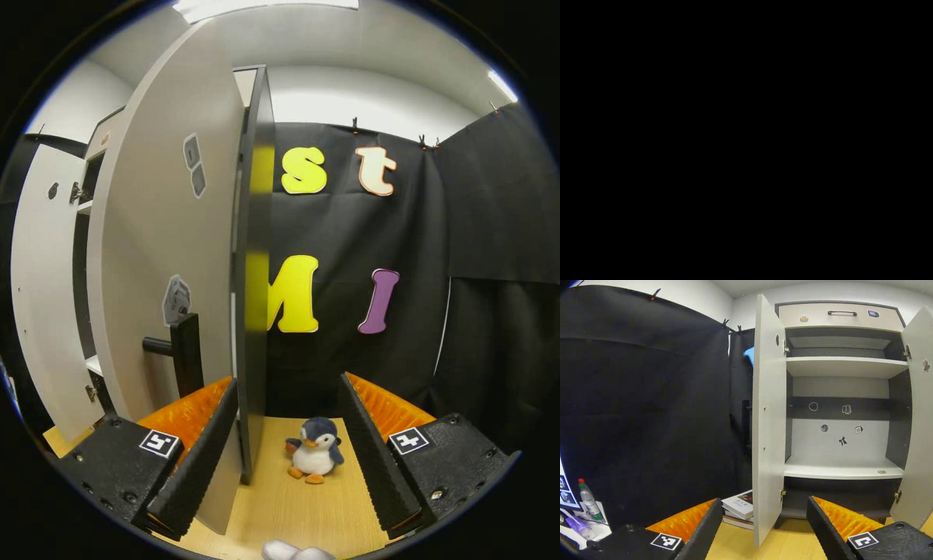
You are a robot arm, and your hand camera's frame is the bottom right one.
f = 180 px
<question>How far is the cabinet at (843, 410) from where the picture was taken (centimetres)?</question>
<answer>about 70.9 cm</answer>
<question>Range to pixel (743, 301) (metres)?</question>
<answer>about 1.533 m</answer>
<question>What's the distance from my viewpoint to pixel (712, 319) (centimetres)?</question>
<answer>about 99.8 cm</answer>
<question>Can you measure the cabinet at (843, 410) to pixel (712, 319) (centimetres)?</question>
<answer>about 104.9 cm</answer>
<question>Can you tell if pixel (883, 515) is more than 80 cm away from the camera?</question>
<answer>no</answer>
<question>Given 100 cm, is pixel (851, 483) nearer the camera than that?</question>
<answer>yes</answer>
